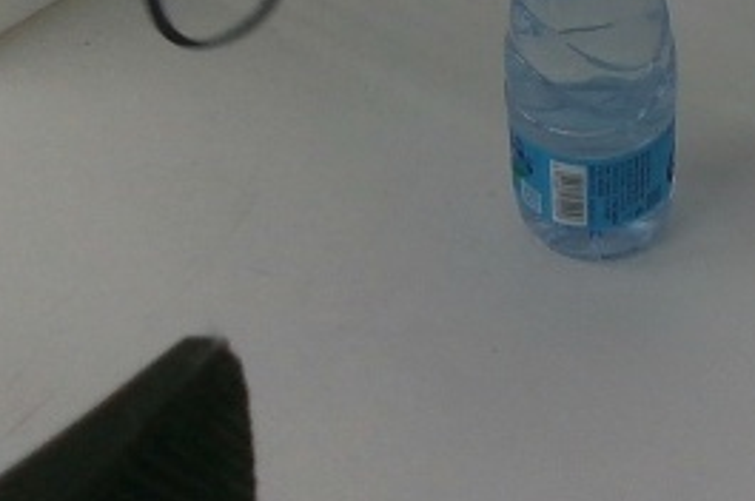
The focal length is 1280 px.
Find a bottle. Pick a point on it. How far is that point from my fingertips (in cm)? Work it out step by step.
Where the fingertips would meet: at (630, 434), depth ≈ 11.9 cm
Bottle: at (591, 52), depth ≈ 44.2 cm
Ahead = object depth − fingertip depth = 44.2 − 11.9 = 32.3 cm
Right of the fingertips ≈ 0.6 cm
Down from the fingertips ≈ -4.4 cm
Total distance = √(ahead² + right² + down²) = √(32.3² + 0.6² + (-4.4)²) = 32.6 cm
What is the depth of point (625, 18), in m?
0.440
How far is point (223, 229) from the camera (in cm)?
53.0
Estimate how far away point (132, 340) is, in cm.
48.6
